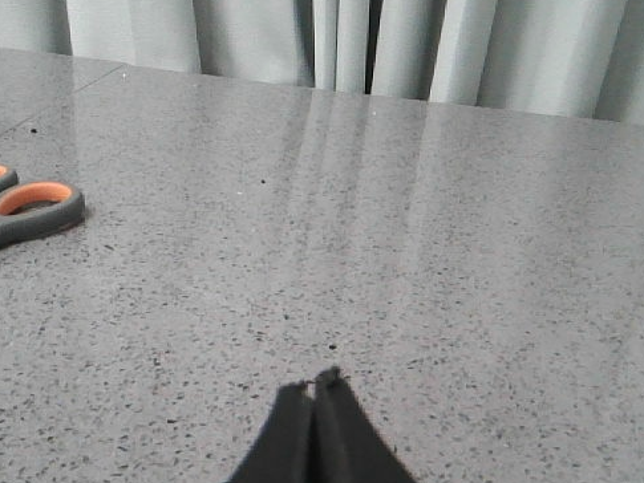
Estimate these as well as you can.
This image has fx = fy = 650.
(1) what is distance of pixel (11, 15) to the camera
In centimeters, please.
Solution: About 65.0 cm.
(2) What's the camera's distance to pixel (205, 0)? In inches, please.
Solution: About 25.7 in.
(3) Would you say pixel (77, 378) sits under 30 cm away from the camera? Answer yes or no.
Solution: Yes.
